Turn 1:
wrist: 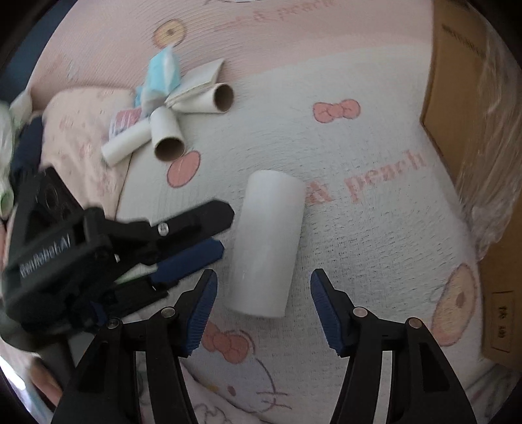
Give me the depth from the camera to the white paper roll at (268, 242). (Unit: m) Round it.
0.13m
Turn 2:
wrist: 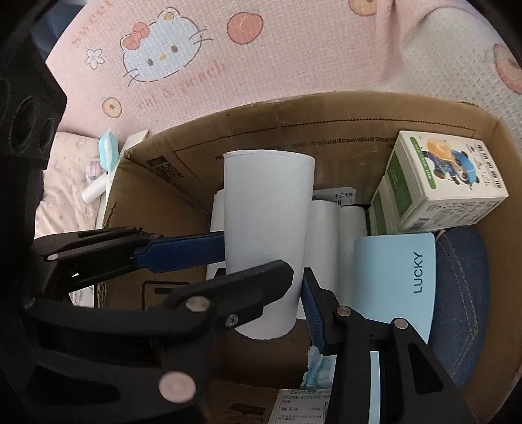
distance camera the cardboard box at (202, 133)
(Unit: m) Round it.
0.11m
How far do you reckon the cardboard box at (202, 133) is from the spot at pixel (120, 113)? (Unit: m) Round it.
0.43m
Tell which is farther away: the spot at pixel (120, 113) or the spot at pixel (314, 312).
The spot at pixel (120, 113)
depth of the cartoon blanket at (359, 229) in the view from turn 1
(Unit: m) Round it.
0.14m
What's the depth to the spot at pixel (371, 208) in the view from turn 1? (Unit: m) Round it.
0.14m
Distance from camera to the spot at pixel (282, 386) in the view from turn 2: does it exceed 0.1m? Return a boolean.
True
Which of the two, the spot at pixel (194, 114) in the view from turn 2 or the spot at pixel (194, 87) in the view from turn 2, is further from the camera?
The spot at pixel (194, 114) in the view from turn 2
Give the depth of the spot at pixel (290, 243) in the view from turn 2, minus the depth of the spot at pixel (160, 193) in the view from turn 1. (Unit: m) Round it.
-0.13m
